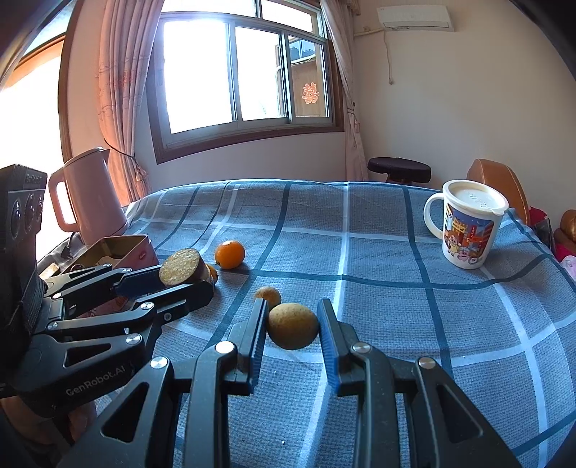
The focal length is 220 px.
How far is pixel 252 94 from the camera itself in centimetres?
137.3

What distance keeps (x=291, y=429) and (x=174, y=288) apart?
0.394ft

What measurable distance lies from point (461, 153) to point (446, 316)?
7.352ft

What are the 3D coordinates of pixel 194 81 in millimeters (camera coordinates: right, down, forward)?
(-623, -1080, 1027)

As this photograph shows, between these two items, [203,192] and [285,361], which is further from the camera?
[203,192]

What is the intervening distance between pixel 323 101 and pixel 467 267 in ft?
7.409

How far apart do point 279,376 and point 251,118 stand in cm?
170.0

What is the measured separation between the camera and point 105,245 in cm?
31.2

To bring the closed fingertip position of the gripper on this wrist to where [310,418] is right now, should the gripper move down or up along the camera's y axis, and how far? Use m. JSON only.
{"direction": "down", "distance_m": 0.078}

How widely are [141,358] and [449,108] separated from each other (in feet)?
8.162

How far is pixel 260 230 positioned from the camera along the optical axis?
0.353 meters

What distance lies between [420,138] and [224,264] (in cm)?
235.4

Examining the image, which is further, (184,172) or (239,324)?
(184,172)

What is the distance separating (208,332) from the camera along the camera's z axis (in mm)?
192

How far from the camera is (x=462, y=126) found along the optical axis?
1.379 meters

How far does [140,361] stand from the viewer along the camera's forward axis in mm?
68

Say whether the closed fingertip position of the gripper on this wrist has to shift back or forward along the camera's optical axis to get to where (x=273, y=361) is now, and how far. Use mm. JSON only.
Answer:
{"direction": "forward", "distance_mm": 34}

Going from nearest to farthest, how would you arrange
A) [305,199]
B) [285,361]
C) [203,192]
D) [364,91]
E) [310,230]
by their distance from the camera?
[285,361]
[310,230]
[305,199]
[203,192]
[364,91]

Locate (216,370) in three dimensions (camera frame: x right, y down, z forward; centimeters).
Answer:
(-2.6, 4.2, 6.5)

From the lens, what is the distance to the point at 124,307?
22.0 centimetres

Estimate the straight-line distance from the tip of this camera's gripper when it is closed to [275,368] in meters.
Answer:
0.067

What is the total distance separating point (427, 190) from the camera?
0.326m

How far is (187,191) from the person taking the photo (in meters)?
0.450

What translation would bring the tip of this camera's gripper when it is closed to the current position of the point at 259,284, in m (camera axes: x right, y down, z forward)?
(-0.037, 0.006, 0.123)

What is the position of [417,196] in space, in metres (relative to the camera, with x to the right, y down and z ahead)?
(0.213, -0.087, 0.320)

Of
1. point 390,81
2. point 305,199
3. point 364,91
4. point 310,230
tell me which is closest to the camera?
point 310,230
